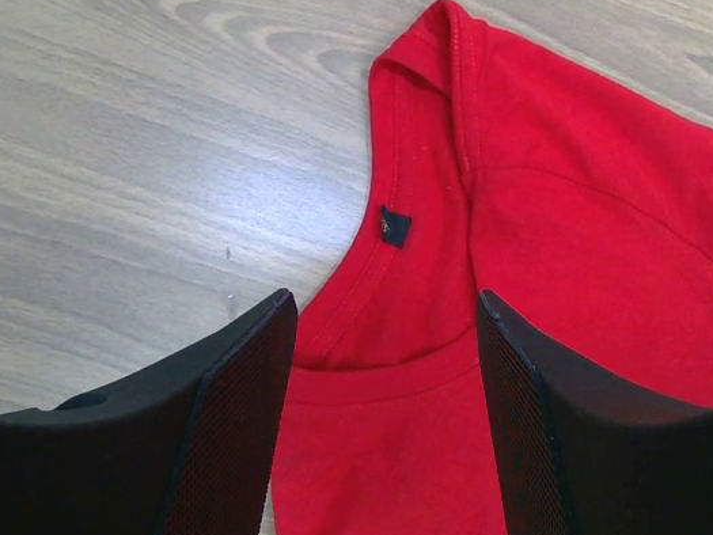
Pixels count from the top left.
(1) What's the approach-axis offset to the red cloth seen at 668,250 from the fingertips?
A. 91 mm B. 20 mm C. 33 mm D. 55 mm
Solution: A
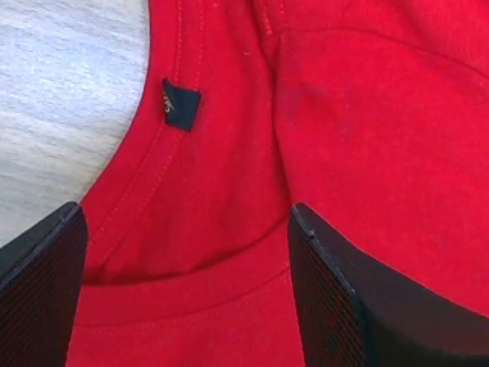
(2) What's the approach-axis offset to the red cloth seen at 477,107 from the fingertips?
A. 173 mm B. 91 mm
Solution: B
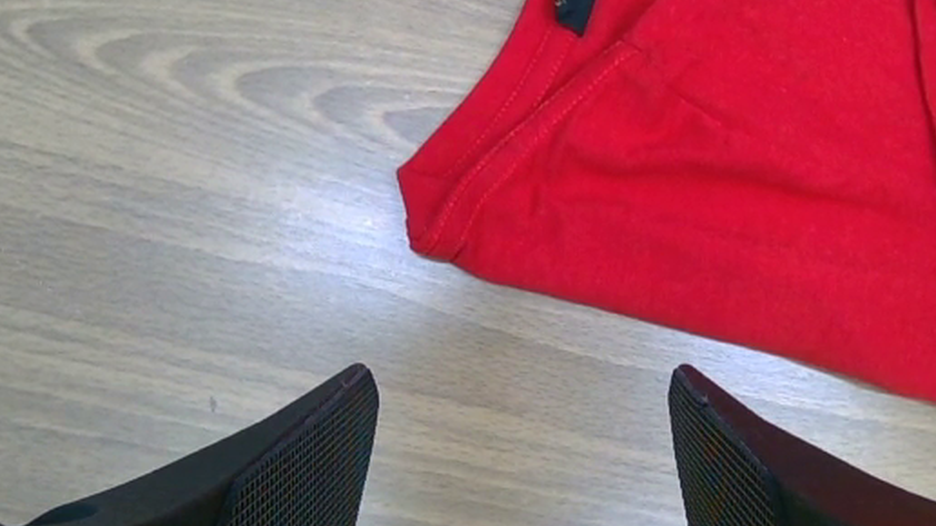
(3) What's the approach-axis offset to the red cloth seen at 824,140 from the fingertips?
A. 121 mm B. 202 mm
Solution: A
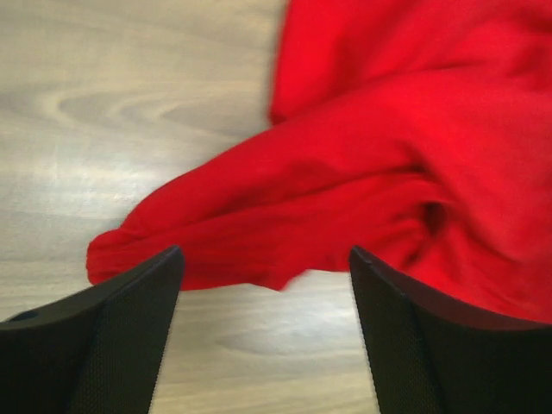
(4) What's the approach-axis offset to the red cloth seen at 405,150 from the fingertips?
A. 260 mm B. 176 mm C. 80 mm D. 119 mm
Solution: C
